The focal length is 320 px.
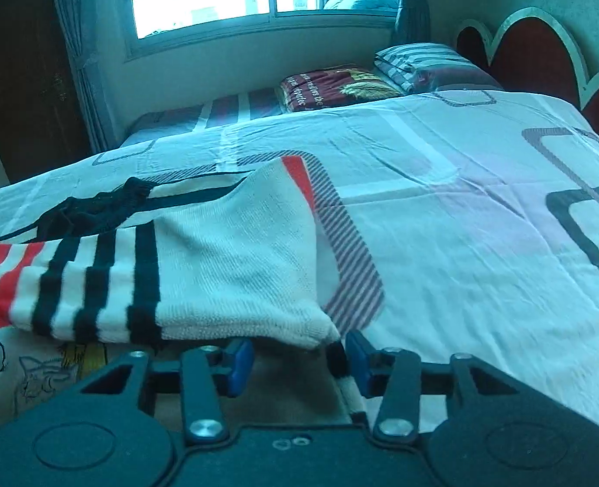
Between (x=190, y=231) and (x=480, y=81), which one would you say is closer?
(x=190, y=231)

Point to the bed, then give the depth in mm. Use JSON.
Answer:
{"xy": [483, 224], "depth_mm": 250}

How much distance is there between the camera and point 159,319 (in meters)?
0.14

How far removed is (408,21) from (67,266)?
209.4 centimetres

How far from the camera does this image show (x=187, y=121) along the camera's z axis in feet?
4.88

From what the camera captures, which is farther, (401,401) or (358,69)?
(358,69)

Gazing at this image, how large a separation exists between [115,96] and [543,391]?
2134 mm

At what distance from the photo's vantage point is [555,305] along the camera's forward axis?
6.98 inches

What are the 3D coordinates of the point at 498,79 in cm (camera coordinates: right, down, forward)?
(108.0, -91.9, 135.6)

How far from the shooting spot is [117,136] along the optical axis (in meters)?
1.62

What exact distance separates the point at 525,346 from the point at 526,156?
30.4 centimetres

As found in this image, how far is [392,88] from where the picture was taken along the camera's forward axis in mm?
1231

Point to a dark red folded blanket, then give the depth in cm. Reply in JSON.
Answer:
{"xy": [336, 86], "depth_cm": 127.5}

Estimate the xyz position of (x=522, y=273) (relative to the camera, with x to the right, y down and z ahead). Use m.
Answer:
(0.171, 0.021, 0.204)

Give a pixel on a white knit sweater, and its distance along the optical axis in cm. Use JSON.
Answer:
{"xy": [232, 268], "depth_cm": 16.6}

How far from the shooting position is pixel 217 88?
1.70 metres

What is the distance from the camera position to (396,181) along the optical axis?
0.31 m

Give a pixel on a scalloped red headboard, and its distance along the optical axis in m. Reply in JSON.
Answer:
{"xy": [527, 52], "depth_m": 1.079}

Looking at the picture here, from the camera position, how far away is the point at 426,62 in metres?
1.24

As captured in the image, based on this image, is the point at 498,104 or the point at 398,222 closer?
the point at 398,222

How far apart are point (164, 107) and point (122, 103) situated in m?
0.28
